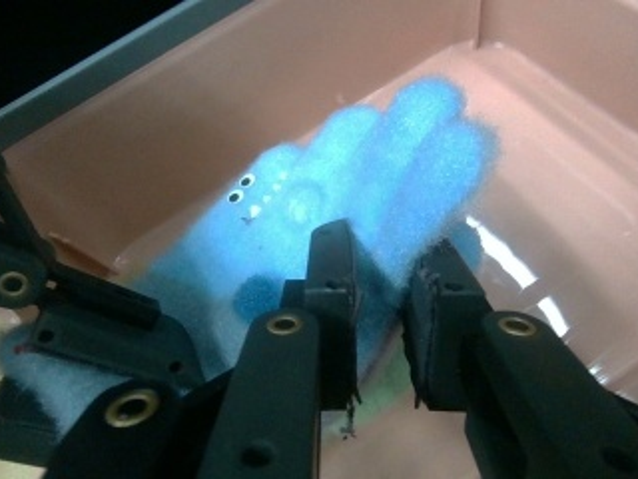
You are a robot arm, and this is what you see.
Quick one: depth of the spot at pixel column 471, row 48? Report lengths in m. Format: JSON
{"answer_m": 0.23}
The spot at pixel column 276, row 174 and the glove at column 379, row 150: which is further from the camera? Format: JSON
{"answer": "spot at pixel column 276, row 174"}
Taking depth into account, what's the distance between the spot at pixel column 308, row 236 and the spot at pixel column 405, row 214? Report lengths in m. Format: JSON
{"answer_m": 0.03}
